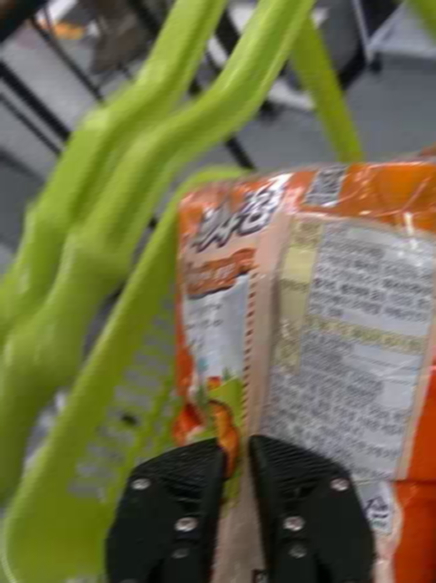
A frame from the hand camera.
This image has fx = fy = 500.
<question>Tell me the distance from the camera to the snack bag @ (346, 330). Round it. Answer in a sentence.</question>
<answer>The snack bag @ (346, 330) has a depth from the camera of 0.17 m.</answer>
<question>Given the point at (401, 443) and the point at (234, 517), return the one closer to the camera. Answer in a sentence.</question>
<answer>Between the point at (401, 443) and the point at (234, 517), the one that comes first in depth is the point at (401, 443).</answer>
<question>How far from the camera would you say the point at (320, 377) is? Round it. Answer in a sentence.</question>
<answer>From where the picture was taken, the point at (320, 377) is about 0.18 m away.</answer>
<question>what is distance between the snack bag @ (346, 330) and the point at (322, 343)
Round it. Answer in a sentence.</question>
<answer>The segment joining the snack bag @ (346, 330) and the point at (322, 343) has a length of 0.01 m.</answer>
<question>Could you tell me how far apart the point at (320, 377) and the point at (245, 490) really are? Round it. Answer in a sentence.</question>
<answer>The Euclidean distance from the point at (320, 377) to the point at (245, 490) measures 0.05 m.</answer>
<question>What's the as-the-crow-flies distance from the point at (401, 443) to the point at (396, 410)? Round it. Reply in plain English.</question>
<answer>Straight-line distance, the point at (401, 443) to the point at (396, 410): 0.01 m.</answer>
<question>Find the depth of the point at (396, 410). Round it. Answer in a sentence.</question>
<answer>The point at (396, 410) lies at roughly 0.17 m from the camera.</answer>
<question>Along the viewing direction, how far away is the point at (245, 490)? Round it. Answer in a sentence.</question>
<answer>By my estimate, the point at (245, 490) is 0.19 m from the camera.</answer>
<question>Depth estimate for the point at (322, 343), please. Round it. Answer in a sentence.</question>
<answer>From the lens, the point at (322, 343) is about 0.18 m away.</answer>
